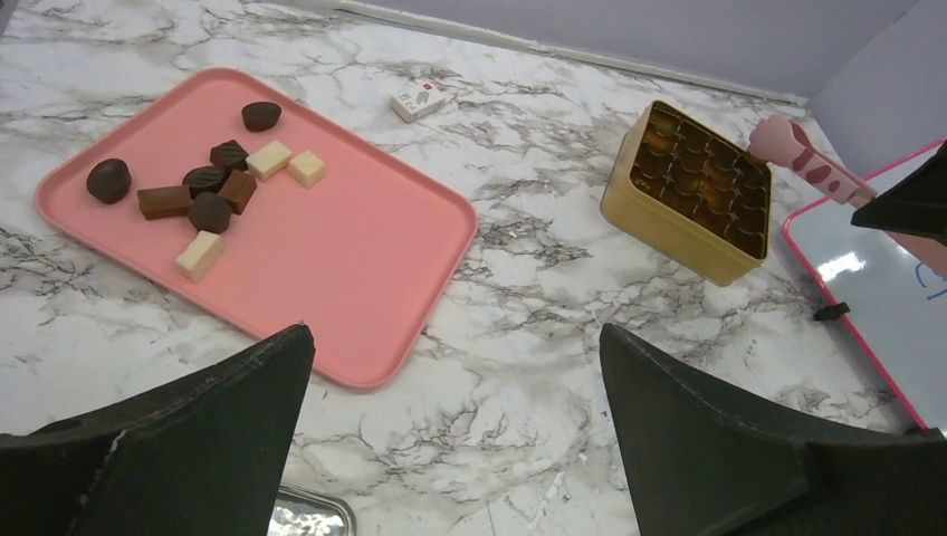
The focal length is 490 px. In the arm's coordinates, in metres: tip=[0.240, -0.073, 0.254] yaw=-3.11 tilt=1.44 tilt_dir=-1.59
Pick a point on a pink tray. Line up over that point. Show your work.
Pink tray: pixel (369, 257)
Where the gripper would land: (363, 472)
Error right in the image ≈ -0.016 m
Error up in the image ≈ 0.179 m
Image right, in the arm's axes = (cos(yaw), sin(yaw)) = (cos(-3.11), sin(-3.11)) = (-1.000, -0.032)
Image up, in the arm's axes = (-sin(yaw), cos(yaw)) = (0.032, -1.000)
Move = error right × image right + error up × image up = -0.016 × (-1.000, -0.032) + 0.179 × (0.032, -1.000) = (0.022, -0.178) m
Target = tip + move = (0.240, -0.073) + (0.022, -0.178) = (0.262, -0.251) m
Length of the move = √(0.022² + (-0.178)²) = 0.179 m
Lined up before moving (within 0.02 m)? 0.179 ≥ 0.02, so no
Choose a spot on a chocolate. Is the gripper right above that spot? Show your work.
Chocolate: pixel (207, 184)
Where the gripper would land: (363, 472)
Error right in the image ≈ -0.155 m
Error up in the image ≈ 0.213 m
Image right, in the arm's axes = (cos(yaw), sin(yaw)) = (cos(-3.11), sin(-3.11)) = (-1.000, -0.032)
Image up, in the arm's axes = (-sin(yaw), cos(yaw)) = (0.032, -1.000)
Move = error right × image right + error up × image up = -0.155 × (-1.000, -0.032) + 0.213 × (0.032, -1.000) = (0.162, -0.208) m
Target = tip + move = (0.240, -0.073) + (0.162, -0.208) = (0.402, -0.281) m
Length of the move = √(0.162² + (-0.208)²) = 0.264 m
Lined up (within 0.02 m)? 0.264 ≥ 0.02, so no
